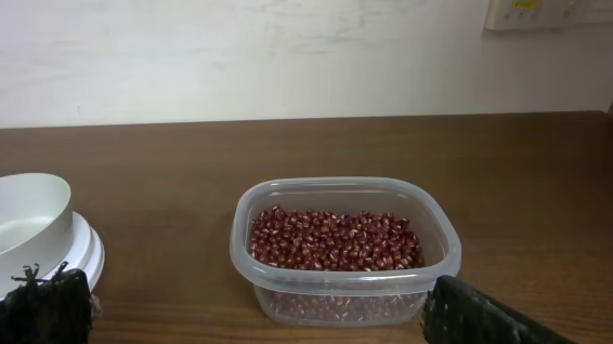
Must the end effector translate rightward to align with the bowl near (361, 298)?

Yes

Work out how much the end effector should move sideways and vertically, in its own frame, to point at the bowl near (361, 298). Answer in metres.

0.061 m right / 0.098 m down

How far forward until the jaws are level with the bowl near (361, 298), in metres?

0.093 m

